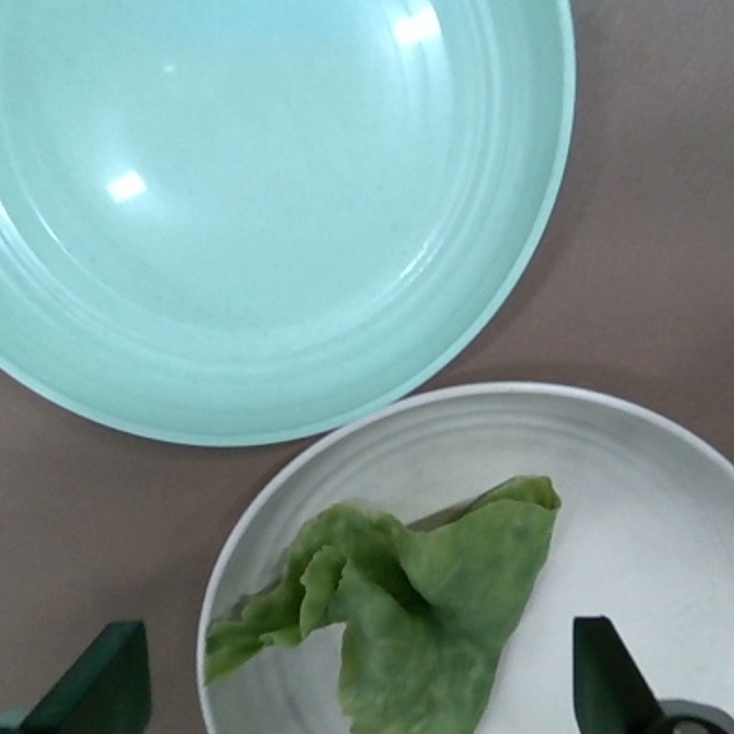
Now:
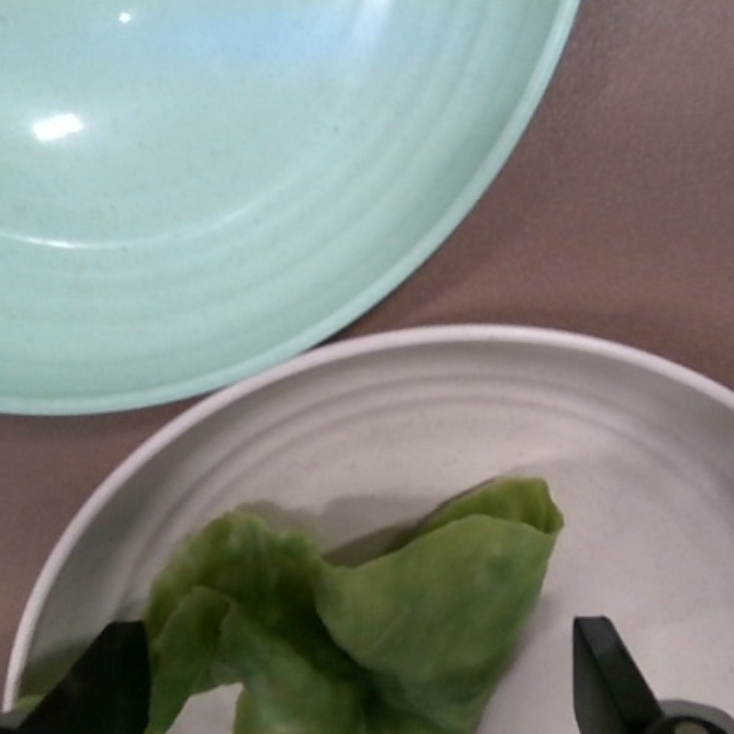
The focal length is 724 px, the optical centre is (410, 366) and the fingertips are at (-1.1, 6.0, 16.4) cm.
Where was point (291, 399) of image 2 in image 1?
[381, 430]
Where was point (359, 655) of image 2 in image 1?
[429, 593]
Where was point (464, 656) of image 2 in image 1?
[498, 594]
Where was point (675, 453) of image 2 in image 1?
[638, 459]
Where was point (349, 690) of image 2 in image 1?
[422, 618]
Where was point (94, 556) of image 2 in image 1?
[252, 537]
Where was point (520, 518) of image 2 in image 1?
[533, 501]
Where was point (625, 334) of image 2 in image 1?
[602, 378]
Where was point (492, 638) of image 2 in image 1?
[516, 581]
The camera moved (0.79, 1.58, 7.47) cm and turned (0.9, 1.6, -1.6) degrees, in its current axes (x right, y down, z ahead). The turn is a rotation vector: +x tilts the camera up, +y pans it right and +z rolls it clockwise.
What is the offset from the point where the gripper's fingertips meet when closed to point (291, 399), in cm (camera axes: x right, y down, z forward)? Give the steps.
Match in image 1: (381, 430)
Lens distortion: small
Corrected for the turn = (381, 430) rotated by (-0.9, -1.6, 1.6) degrees = (359, 440)
Parallax in x = 359 - 291 = 68 px
Pixels from centre = 359 - 410 = -51 px
Depth = (focal length × move right - pixels from centre × move ahead) / parallax = (724 × 0.79 - (-51) × 7.47) / 68 = (571.96 - (-380.97)) / 68 = 952.93 / 68 = 14.0 cm
Right of the camera = (x - centre x) × depth / focal length = (291 - 410) × 14.0 / 724 = -2.3 cm
Down from the camera = (y - centre y) × depth / focal length = (399 - 366) × 14.0 / 724 = 0.6 cm
From the fingertips = (right, down, depth) - fingertips = (-2.3, 0.6, 14.0) - (-1.1, 6.0, 16.4) = (-1.2, -5.4, -2.4) cm
Would closing now pinch that exact spot? no
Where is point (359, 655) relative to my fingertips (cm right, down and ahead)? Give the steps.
Match in image 1: (429, 593)
Lens distortion: small
Corrected for the turn = (429, 593) rotated by (-0.9, -1.6, 1.6) degrees = (402, 606)
Parallax in y = 606 - 655 = -49 px
Pixels from centre = 606 - 366 = 240 px
Depth = (focal length × move down - pixels from centre × move ahead) / parallax = (724 × 1.58 - 240 × 7.47) / (-49) = (1143.92 - 1792.8) / (-49) = -648.88 / (-49) = 13.2 cm
Right of the camera = (x - centre x) × depth / focal length = (359 - 410) × 13.2 / 724 = -0.9 cm
Down from the camera = (y - centre y) × depth / focal length = (655 - 366) × 13.2 / 724 = 5.3 cm
From the fingertips = (right, down, depth) - fingertips = (-0.9, 5.3, 13.2) - (-1.1, 6.0, 16.4) = (0.2, -0.7, -3.2) cm
Would closing now pinch that exact spot? maybe
